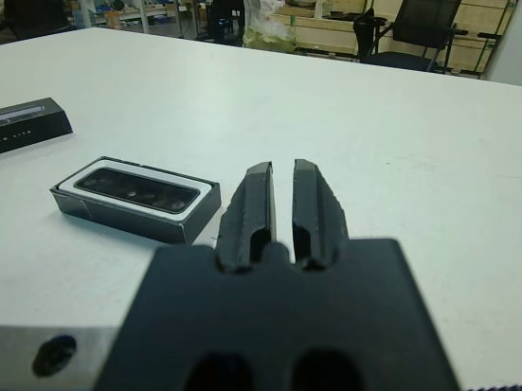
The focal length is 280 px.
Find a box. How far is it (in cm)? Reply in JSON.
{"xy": [184, 230], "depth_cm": 17.7}
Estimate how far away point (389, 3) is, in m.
2.29
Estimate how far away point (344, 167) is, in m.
0.28
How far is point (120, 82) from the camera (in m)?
0.44
